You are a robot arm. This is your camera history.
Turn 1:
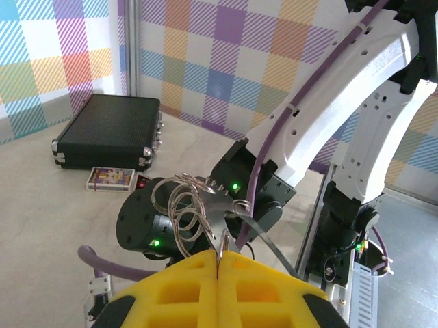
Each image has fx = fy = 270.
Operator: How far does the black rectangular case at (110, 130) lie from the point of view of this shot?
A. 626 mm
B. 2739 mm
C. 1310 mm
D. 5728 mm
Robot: A
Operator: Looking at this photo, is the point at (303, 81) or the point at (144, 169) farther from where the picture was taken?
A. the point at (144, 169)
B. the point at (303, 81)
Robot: A
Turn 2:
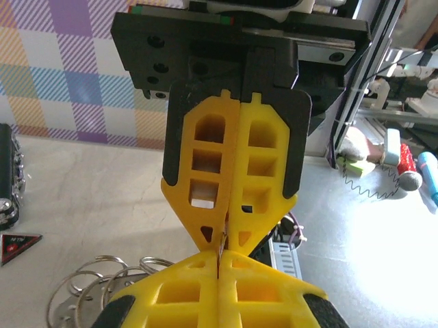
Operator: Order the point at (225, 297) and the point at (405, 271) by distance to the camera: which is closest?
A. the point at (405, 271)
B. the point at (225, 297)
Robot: B
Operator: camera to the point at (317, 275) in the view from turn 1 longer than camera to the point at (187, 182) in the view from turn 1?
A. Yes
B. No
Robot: A
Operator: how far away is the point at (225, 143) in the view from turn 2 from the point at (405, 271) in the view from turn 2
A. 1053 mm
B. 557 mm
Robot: B
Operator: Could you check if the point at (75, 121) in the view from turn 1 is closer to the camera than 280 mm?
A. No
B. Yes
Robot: A
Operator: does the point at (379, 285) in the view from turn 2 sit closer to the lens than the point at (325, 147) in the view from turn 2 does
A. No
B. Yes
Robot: B
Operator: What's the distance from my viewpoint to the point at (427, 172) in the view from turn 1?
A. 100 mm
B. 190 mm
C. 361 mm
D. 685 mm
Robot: D
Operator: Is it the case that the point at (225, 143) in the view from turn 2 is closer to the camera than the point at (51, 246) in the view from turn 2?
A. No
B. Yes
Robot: B
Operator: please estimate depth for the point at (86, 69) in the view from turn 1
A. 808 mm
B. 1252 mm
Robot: A
